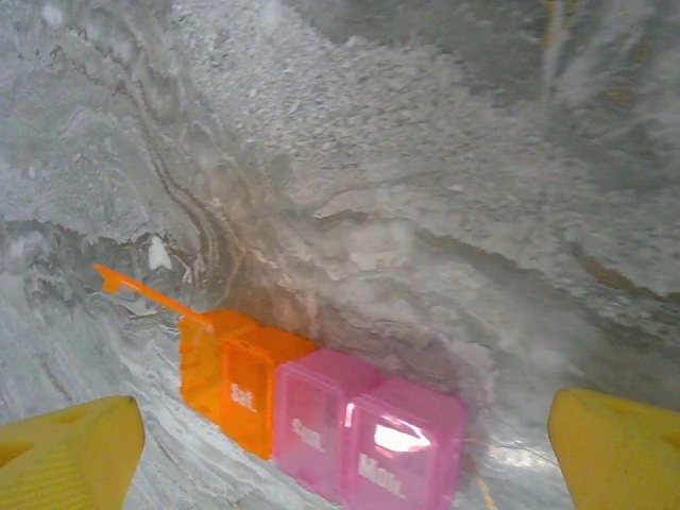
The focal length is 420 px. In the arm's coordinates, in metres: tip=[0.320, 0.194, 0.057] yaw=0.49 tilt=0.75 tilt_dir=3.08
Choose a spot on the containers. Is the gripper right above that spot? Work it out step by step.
Containers: pixel (319, 409)
Going straight down, the gripper lands at: (430, 363)
Gap right in the image ≈ -0.026 m
Gap up in the image ≈ -0.013 m
Image right, in the arm's axes = (cos(yaw), sin(yaw)) = (cos(0.49), sin(0.49)) = (0.882, 0.471)
Image up, in the arm's axes = (-sin(yaw), cos(yaw)) = (-0.471, 0.882)
Move = gap right × image right + gap up × image up = -0.026 × (0.882, 0.471) + (-0.013) × (-0.471, 0.882) = (-0.017, -0.024) m
Target = tip + move = (0.320, 0.194) + (-0.017, -0.024) = (0.303, 0.170) m
Length of the move = √((-0.017)² + (-0.024)²) = 0.029 m
Lined up (within 0.02 m)? 0.029 ≥ 0.02, so no
